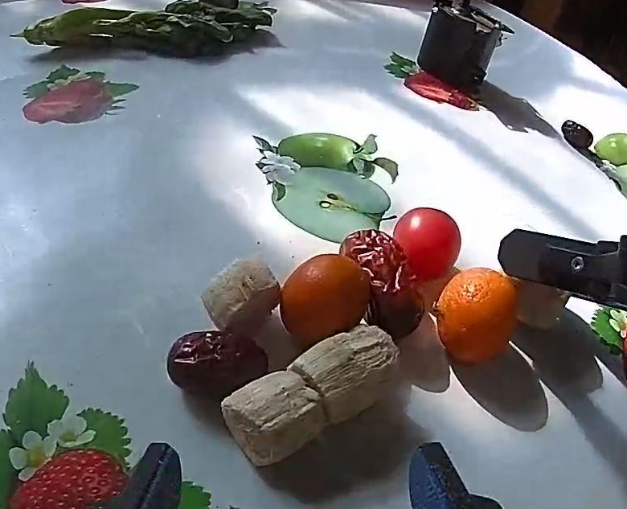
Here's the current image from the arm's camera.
Now find how far point (153, 462) is from point (572, 200). [cm]
=> It's about 29.5 cm.
Now find how far point (213, 189) is from point (576, 475). [cm]
=> It's about 20.4 cm.
Now find how far point (250, 383) is from point (18, 327). [cm]
=> It's about 9.4 cm.
Depth-wise, point (18, 327) or point (153, 462): which comes first?
=> Point (153, 462).
Is it point (250, 383) or point (572, 200) that's farther from the camera?
=> Looks like point (572, 200).
